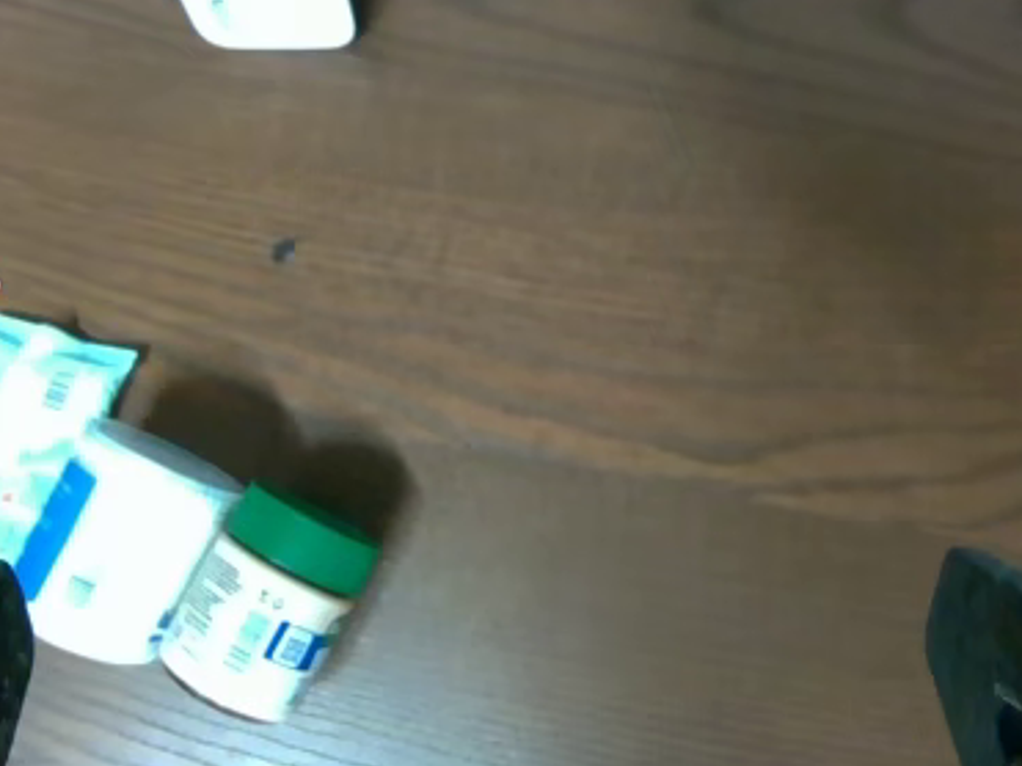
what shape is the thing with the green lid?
It's a cylinder with a round, flat-topped lid.
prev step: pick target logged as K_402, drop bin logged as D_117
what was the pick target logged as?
K_402
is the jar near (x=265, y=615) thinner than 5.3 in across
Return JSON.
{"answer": true}
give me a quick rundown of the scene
A brown wood-grain surface fills most of the view and is largely empty. At the lower left there's a light teal packet, a white container with a blue stripe, and a white jar with a green lid grouped together. Part of a white object shows at the top edge, and dark gripper parts poke in at the lower left and right.
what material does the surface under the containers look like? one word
Wood
